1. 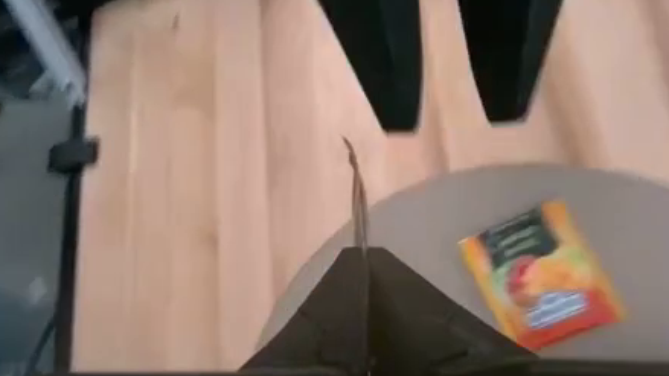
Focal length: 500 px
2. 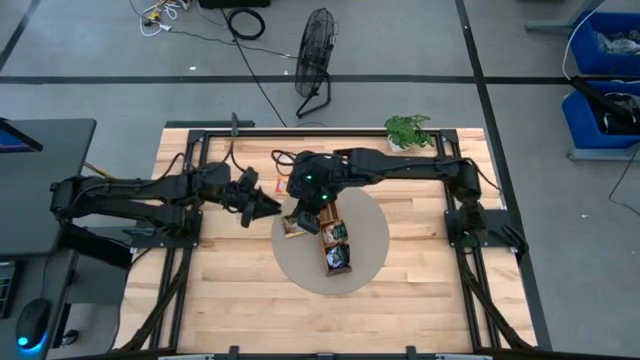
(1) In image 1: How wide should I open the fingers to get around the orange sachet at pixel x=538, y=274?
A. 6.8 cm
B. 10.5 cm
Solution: A
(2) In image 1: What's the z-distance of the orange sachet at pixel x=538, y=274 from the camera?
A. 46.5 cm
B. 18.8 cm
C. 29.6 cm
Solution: C
